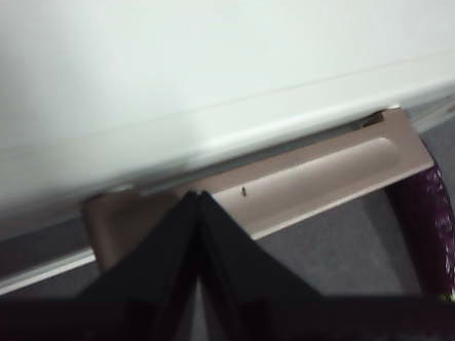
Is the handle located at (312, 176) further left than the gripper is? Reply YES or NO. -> NO
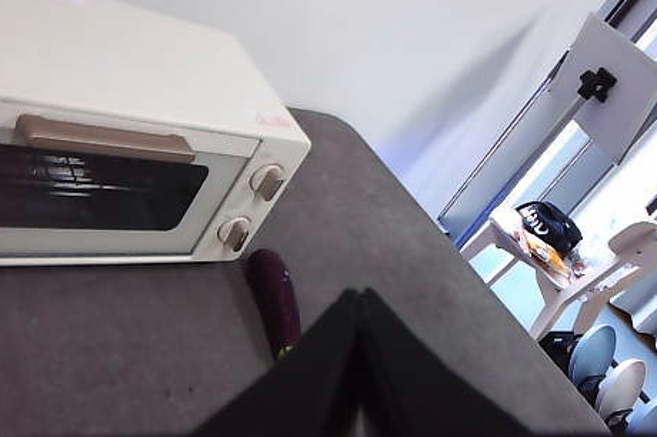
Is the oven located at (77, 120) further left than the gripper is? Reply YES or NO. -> YES
